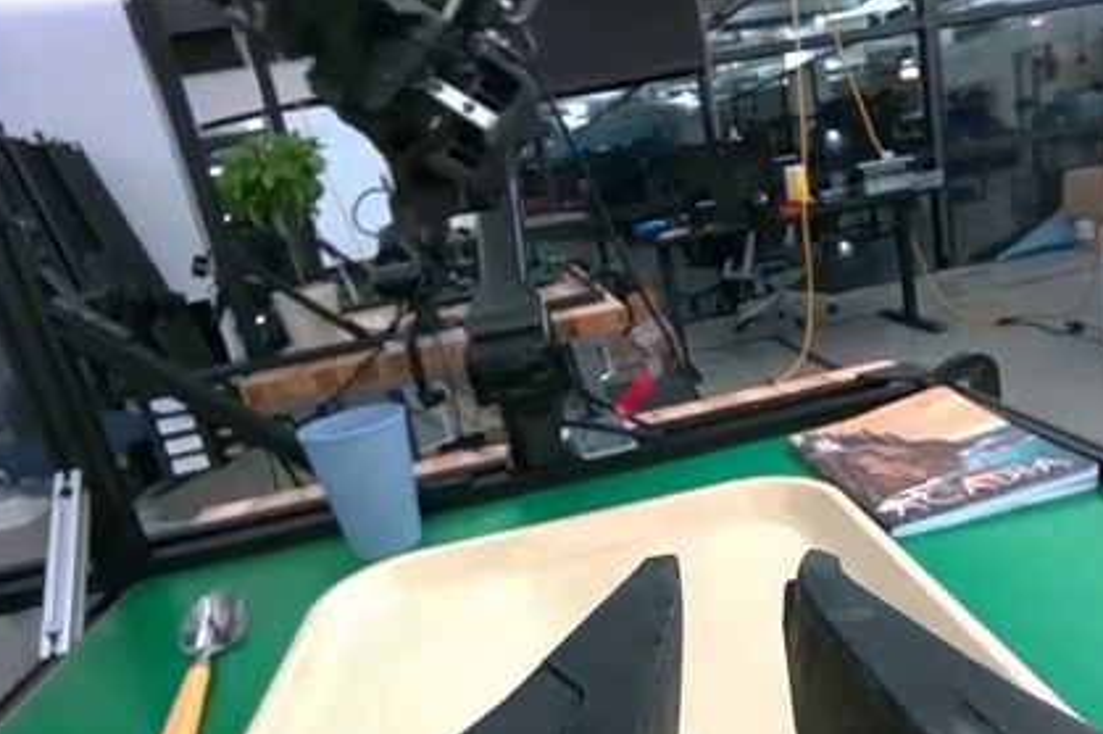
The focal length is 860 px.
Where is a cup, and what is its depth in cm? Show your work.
Position in the image: (354, 440)
Edges: (326, 497), (411, 469)
Span in the image = √((411 - 326)² + (497 - 469)²) = 89 px
Physical span ≈ 6.7 cm
Distance from the camera = focal length · physical span / span in the image = 860 · 6.7 / 89 = 64.7 cm
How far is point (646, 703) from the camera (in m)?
0.068
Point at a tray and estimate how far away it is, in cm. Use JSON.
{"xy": [430, 632], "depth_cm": 52.7}
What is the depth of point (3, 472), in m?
2.811
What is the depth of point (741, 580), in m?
0.523
